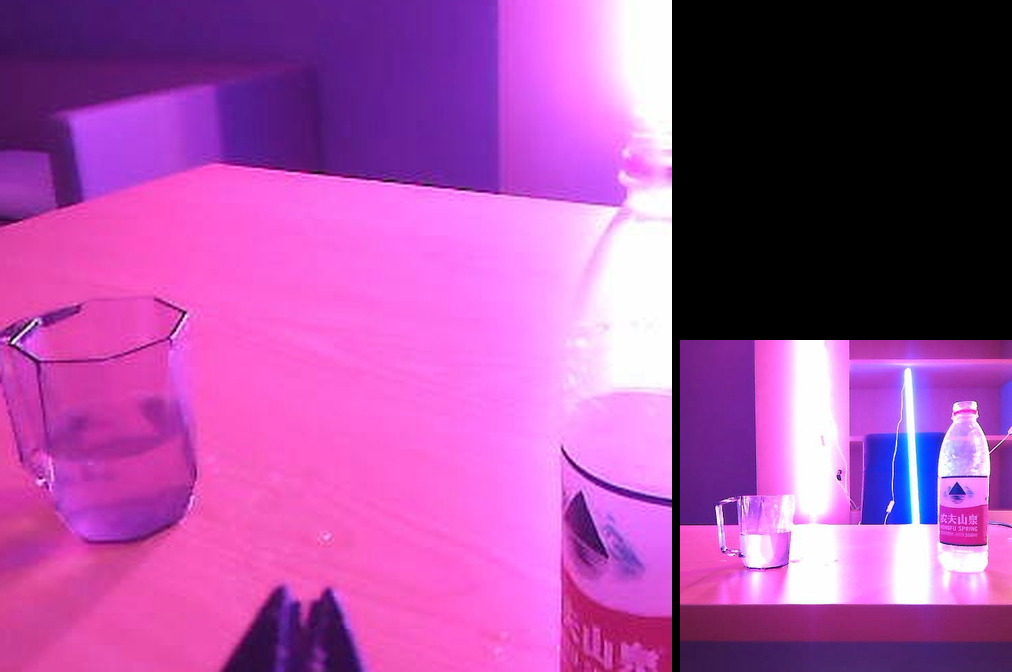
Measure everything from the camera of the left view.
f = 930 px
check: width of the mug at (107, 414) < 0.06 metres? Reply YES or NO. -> NO
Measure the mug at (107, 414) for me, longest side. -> My estimate is 0.119 metres.
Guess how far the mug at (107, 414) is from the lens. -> It's about 0.424 metres away.
